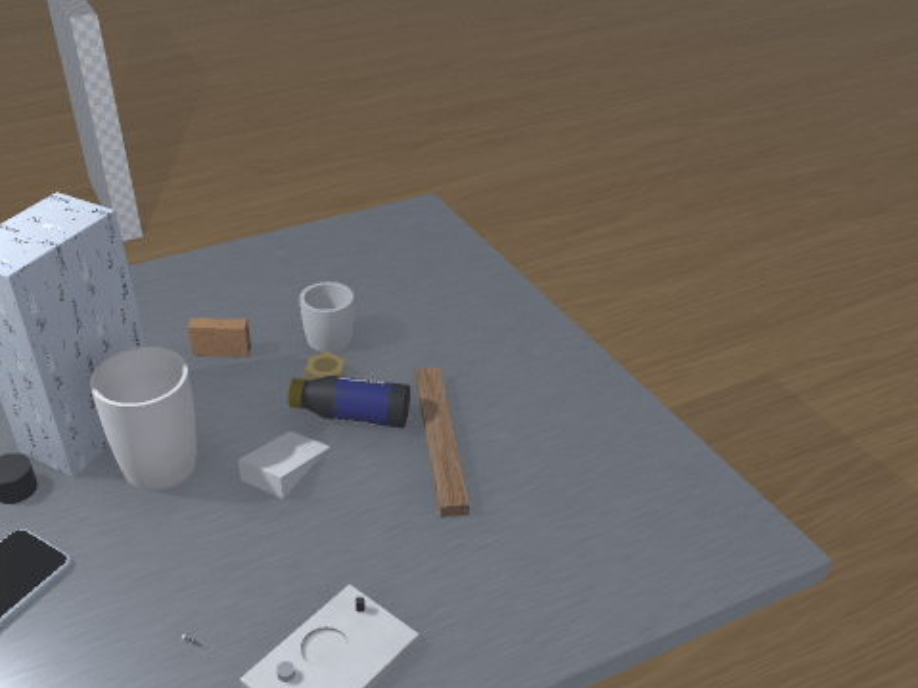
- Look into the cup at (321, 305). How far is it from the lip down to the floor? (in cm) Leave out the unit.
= 5
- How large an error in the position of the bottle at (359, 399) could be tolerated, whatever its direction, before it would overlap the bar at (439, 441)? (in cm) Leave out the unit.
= 1
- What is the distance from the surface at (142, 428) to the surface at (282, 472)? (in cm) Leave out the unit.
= 13
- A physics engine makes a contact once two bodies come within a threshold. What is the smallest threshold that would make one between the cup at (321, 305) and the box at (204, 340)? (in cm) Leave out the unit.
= 6
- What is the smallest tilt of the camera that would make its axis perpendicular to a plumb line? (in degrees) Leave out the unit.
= 36
